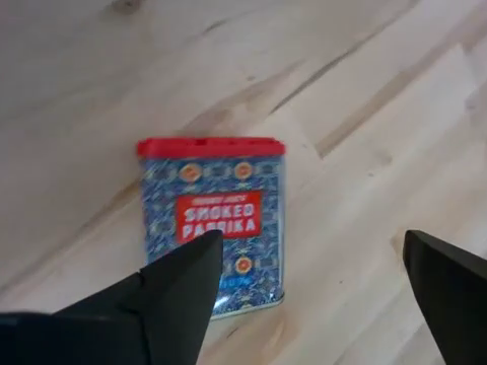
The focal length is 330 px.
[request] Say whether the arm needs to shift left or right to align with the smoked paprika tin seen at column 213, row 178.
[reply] left
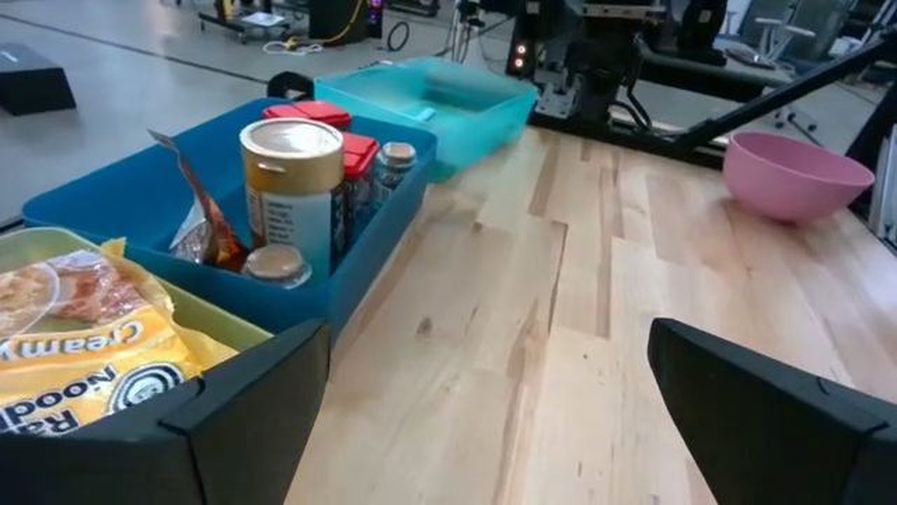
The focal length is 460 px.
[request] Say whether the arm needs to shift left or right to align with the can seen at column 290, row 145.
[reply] left
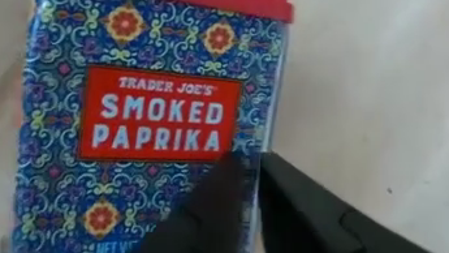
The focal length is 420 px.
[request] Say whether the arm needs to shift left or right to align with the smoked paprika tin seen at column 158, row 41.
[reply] left
